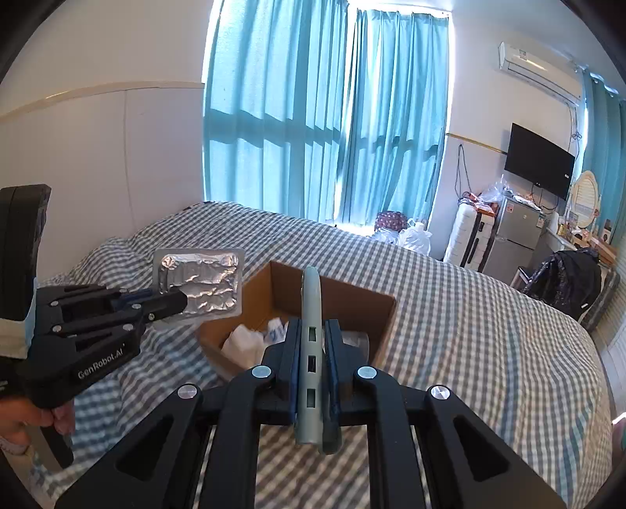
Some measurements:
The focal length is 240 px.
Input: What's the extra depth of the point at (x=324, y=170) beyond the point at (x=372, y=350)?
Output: 156 cm
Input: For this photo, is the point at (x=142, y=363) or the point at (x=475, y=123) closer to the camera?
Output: the point at (x=142, y=363)
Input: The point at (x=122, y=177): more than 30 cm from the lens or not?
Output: yes
